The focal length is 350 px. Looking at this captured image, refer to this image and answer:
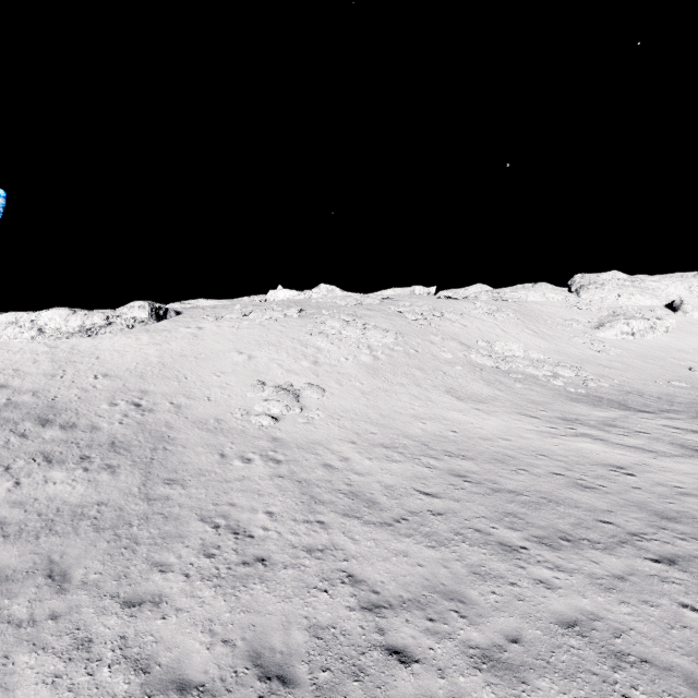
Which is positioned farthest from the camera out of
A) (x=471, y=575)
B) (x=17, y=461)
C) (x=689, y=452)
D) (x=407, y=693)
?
(x=689, y=452)

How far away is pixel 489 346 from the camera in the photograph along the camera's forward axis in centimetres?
3186

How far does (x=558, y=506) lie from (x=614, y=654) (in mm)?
5298

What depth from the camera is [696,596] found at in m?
8.06

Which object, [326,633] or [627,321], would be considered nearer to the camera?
[326,633]

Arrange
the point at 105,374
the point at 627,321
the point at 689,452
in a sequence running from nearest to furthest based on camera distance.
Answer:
the point at 689,452
the point at 105,374
the point at 627,321

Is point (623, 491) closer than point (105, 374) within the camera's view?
Yes

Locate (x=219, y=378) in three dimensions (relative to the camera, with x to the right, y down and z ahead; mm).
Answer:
(-8037, 1865, 21703)

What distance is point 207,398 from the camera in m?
19.3

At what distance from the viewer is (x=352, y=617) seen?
24.1 ft

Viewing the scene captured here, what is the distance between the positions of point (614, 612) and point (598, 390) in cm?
2184

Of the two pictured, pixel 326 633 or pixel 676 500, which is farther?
pixel 676 500

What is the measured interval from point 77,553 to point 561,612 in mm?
11511

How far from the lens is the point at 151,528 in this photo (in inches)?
388

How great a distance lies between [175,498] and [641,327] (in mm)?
50900

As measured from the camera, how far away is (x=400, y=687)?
601 centimetres

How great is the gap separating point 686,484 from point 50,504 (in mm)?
21905

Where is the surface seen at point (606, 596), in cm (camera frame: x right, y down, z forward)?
(594, 568, 803)

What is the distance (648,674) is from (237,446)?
13426mm

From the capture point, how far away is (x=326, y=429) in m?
17.1

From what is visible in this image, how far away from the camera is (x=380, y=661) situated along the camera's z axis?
6453 millimetres

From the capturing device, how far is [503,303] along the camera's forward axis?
161 ft

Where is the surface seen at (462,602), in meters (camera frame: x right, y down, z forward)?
(2.55, 5.68, 7.82)
